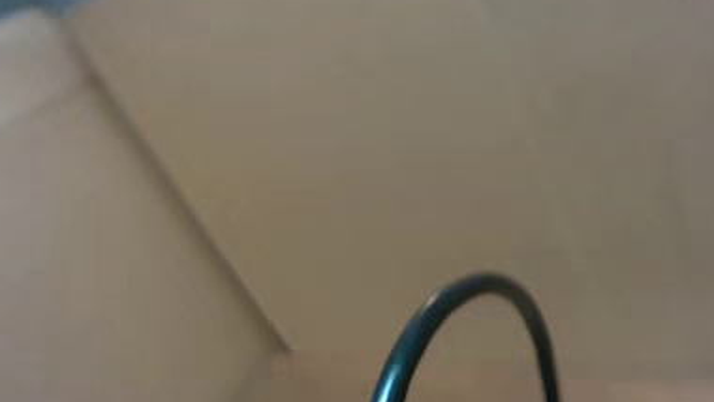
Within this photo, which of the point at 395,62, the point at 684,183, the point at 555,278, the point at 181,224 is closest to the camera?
the point at 684,183

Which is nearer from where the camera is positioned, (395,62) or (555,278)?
(395,62)

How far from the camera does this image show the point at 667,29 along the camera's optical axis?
0.56m

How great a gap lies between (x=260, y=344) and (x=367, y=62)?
0.77 meters

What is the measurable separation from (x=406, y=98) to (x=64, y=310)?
68.5cm

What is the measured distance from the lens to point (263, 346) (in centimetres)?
131.9

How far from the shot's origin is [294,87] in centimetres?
84.0

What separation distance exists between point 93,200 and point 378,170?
1.789 feet

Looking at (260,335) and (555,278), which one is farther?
(260,335)

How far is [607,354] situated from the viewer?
32.78 inches

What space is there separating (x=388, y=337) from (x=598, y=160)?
538 millimetres

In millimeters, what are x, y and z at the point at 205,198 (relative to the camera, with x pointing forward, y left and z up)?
(1105, 268, 4)

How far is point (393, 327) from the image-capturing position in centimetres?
105.0

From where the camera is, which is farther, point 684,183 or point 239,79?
point 239,79

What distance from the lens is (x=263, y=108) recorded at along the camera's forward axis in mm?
893

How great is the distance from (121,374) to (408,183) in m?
0.64

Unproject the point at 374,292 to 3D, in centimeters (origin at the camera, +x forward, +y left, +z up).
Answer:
(101.4, -3.1, -15.3)

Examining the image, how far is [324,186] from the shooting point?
0.93 meters

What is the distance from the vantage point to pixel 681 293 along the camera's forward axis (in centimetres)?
71.5

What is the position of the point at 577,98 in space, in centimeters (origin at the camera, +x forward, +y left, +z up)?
(64.1, -23.5, 10.8)

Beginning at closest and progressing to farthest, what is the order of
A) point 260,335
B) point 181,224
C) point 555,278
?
point 555,278 → point 181,224 → point 260,335

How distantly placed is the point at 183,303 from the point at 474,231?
632 mm

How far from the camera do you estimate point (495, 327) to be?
919 millimetres
